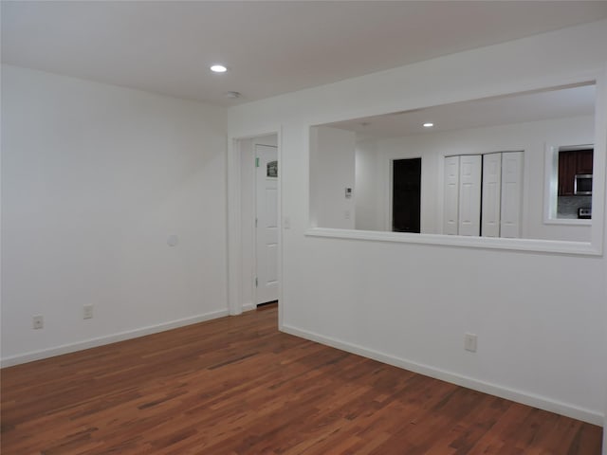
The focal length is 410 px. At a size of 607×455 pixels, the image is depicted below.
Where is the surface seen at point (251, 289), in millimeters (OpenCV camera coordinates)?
(-656, 788, 5250)

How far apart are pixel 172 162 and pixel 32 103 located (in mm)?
1329

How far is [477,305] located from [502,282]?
252 mm

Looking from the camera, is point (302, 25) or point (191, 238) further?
point (191, 238)

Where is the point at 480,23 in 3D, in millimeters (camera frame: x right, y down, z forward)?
(1064, -1230, 2490)

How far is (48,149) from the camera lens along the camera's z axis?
3566 mm

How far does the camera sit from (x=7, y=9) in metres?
2.35

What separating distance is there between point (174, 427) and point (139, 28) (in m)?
2.47

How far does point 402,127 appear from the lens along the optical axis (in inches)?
228

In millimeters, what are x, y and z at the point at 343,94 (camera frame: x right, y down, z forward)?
(363, -1199, 3723)

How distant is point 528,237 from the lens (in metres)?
5.38

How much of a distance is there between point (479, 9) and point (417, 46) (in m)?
0.59

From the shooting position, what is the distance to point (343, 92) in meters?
3.72

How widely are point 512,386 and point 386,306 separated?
109 cm

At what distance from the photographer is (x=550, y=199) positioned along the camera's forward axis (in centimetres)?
521

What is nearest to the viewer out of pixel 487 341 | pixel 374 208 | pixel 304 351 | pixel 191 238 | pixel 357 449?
pixel 357 449

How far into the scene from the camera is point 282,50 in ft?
9.73

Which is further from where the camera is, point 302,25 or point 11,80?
point 11,80

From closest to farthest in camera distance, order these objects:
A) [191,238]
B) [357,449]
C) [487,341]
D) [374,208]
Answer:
[357,449] → [487,341] → [191,238] → [374,208]

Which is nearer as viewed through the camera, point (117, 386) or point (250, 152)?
point (117, 386)

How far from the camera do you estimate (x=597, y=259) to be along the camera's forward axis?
249 centimetres

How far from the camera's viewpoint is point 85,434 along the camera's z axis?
2447 millimetres

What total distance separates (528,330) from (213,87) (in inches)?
131
